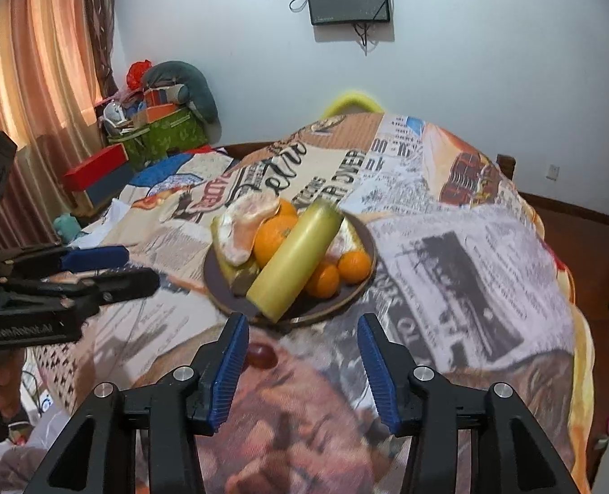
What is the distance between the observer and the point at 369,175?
0.497 metres

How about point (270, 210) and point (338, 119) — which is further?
point (338, 119)

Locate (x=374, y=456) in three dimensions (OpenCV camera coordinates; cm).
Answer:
(4.7, 13.8, 14.2)

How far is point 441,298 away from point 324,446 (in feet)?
0.575

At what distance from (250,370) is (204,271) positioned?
0.436ft

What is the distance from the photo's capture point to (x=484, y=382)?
181 mm

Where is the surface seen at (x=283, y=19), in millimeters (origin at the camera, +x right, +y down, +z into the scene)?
(-110, -1235, 1134)

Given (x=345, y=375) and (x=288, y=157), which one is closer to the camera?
(x=345, y=375)

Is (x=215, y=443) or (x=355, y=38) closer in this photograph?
(x=215, y=443)

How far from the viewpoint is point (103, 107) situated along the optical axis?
1408mm

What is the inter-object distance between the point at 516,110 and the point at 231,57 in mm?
1646

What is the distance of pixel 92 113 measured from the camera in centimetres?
130.5

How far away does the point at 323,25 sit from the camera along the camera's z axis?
110.8cm

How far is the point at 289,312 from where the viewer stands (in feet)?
0.808

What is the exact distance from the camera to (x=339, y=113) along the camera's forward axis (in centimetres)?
140.6

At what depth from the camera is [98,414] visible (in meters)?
0.048

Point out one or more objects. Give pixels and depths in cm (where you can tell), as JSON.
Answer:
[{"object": "curtains", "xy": [16, 54]}, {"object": "dark red grape", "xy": [261, 355], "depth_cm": 20.6}, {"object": "long yellow-green fruit", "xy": [295, 258], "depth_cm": 22.7}, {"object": "green bag", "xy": [165, 134], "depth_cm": 138.9}, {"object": "dark round plate", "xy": [345, 296], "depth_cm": 25.1}]

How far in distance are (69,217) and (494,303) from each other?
1.810 m
